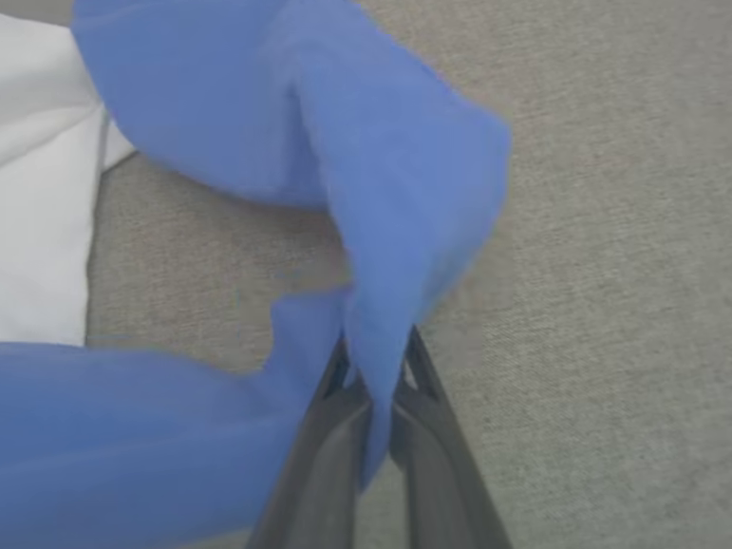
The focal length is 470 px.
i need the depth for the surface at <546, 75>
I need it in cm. ~17.6 cm
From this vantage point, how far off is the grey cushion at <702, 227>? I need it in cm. ~14.8 cm
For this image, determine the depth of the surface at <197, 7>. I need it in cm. ~17.3 cm
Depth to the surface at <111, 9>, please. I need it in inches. ~7.1 in
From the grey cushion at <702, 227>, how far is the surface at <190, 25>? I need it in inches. ~7.4 in
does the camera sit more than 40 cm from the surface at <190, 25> No
